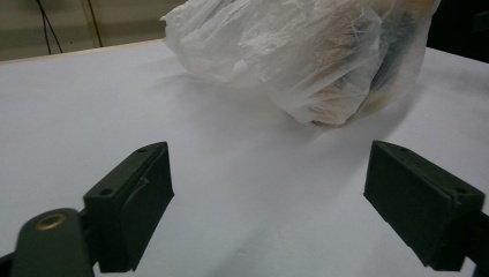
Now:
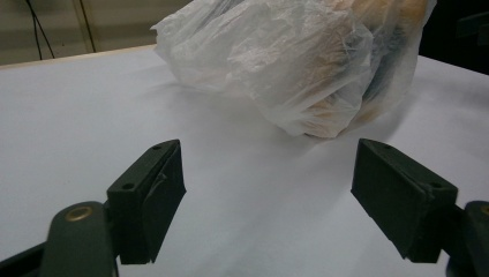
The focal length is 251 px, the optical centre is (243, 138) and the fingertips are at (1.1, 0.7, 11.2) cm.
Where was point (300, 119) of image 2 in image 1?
[309, 104]
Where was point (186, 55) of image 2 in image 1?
[196, 44]
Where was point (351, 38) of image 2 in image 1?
[360, 21]
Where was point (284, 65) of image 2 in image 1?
[294, 48]
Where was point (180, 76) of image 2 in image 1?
[189, 66]
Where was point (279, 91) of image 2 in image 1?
[289, 74]
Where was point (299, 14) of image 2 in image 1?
out of view
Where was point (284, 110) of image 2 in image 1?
[293, 93]
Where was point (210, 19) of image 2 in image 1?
[219, 8]
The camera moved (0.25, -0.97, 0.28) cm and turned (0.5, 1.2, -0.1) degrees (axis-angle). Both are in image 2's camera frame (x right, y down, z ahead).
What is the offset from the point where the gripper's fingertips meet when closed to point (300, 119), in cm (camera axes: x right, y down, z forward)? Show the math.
In image 1: (309, 104)
Lens distortion: small
With the camera's turn undone = (309, 104) rotated by (-0.5, -1.2, 0.1) degrees = (303, 107)
Disparity in y = 107 - 119 = -12 px
Pixels from centre = 107 - 138 = -31 px
Depth = (focal length * move down - pixels from centre * move ahead) / disparity = (251 * (-0.97) - (-31) * 0.28) / (-12) = (-243.47 - (-8.68)) / (-12) = -234.79 / (-12) = 19.6 cm
Right of the camera = (x - centre x) * depth / focal length = (300 - 243) * 19.6 / 251 = 4.5 cm
Down from the camera = (y - centre y) * depth / focal length = (119 - 138) * 19.6 / 251 = -1.5 cm
Offset = (right, down, depth) - fingertips = (4.5, -1.5, 19.6) - (1.1, 0.7, 11.2) = (3.4, -2.2, 8.4) cm
Between the fingers? no
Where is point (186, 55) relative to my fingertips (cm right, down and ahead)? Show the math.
In image 1: (196, 44)
Lens distortion: small
With the camera's turn undone = (196, 44) rotated by (-0.5, -1.2, 0.1) degrees = (191, 46)
Disparity in y = 46 - 55 = -9 px, too small to triangulate
Estimated depth ≈ 25.8 cm
Right of the camera = (x - centre x) * depth / focal length = (186 - 243) * 25.8 / 251 = -5.9 cm
Down from the camera = (y - centre y) * depth / focal length = (55 - 138) * 25.8 / 251 = -8.5 cm
Offset = (right, down, depth) - fingertips = (-5.9, -8.5, 25.8) - (1.1, 0.7, 11.2) = (-7.0, -9.2, 14.6) cm
Between the fingers? no
